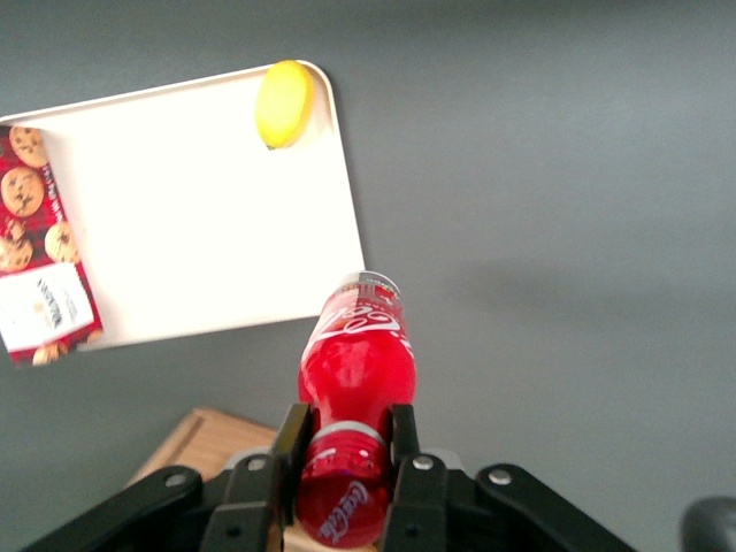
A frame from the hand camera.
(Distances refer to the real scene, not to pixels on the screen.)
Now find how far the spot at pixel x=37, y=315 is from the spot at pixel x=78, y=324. 1.5 in
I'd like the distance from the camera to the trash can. I don't see any trash can in this image.
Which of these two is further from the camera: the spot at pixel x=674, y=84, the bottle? the spot at pixel x=674, y=84
